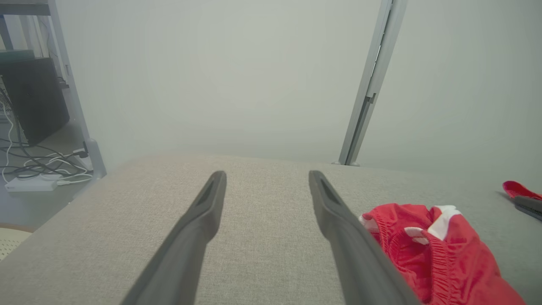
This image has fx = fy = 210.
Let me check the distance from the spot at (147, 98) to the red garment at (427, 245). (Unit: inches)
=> Somewhere around 28.4 inches.
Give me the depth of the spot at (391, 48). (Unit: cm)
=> Close to 53.2 centimetres.
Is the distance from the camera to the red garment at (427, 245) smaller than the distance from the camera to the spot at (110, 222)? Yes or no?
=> Yes.
